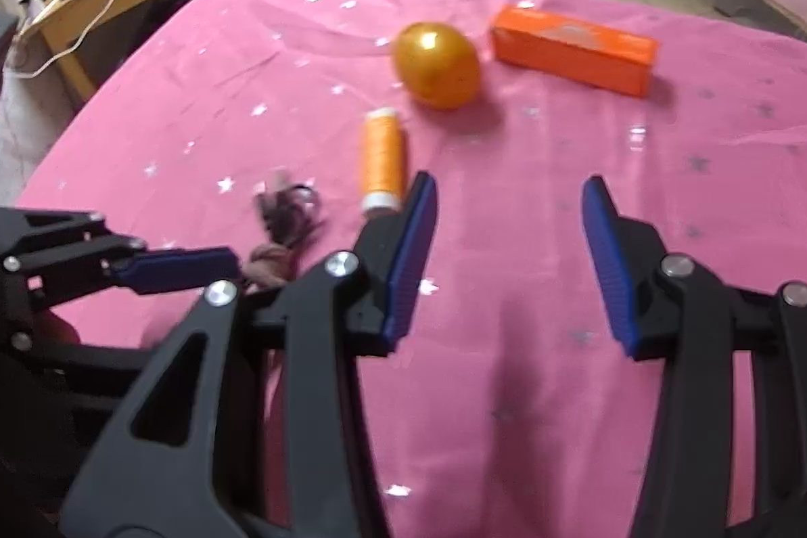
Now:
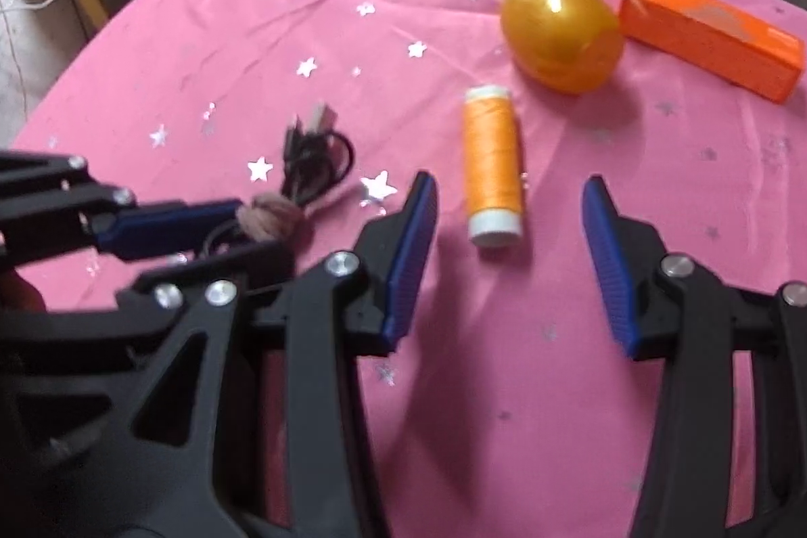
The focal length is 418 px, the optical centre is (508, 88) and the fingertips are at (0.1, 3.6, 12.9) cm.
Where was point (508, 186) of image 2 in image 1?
[388, 177]
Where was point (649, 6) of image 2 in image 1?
[513, 33]
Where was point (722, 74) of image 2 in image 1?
[583, 80]
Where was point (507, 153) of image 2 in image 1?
[390, 154]
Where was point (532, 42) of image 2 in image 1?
[411, 74]
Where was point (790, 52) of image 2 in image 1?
[639, 52]
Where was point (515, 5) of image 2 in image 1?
[399, 47]
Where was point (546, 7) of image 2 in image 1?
[420, 46]
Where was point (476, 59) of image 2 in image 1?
[382, 92]
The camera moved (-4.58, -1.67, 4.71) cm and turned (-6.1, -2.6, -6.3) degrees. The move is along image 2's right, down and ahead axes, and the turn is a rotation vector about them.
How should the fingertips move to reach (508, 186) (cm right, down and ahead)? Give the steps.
Match in image 1: (388, 177)
Lens distortion: small
Corrected for the turn = (388, 177) rotated by (6.1, 2.6, 6.3) degrees = (404, 118)
Parallax in x = 404 − 508 = -104 px
Pixels from centre = 404 − 508 = -104 px
Depth = (focal length × move right − pixels from centre × move ahead) ÷ parallax = (418 × (-4.58) − (-104) × 4.71) ÷ (-104) = (-1914.44 − (-489.84)) ÷ (-104) = -1424.6 ÷ (-104) = 13.7 cm
Right of the camera = (x − centre x) × depth ÷ focal length = (508 − 508) × 13.7 ÷ 418 = 0.0 cm
Down from the camera = (y − centre y) × depth ÷ focal length = (186 − 88) × 13.7 ÷ 418 = 3.2 cm
From the fingertips = (right, down, depth) − fingertips = (0.0, 3.2, 13.7) − (0.1, 3.6, 12.9) = (-0.1, -0.4, 0.8) cm
Between the fingers? maybe
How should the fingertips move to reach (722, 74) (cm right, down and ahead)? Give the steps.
Match in image 1: (583, 80)
Lens distortion: too large to triangulate
Depth by eye ≈ 17.5 cm
Right of the camera ≈ 9.8 cm
Down from the camera ≈ -0.6 cm
From the fingertips = (right, down, depth) − fingertips = (9.8, -0.6, 17.5) − (0.1, 3.6, 12.9) = (9.7, -4.2, 4.6) cm
Between the fingers? no
